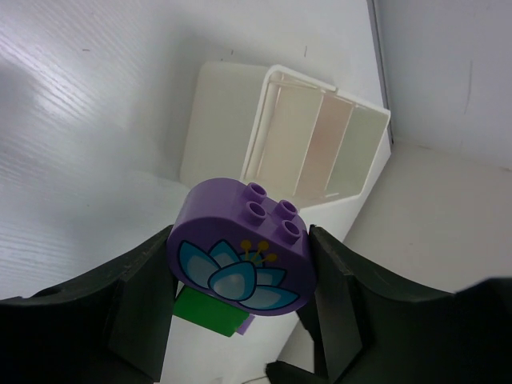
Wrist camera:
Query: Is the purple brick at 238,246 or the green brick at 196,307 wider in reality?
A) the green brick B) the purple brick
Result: B
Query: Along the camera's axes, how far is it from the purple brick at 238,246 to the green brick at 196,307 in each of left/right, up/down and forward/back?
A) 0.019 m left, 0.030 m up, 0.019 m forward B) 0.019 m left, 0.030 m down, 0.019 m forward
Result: B
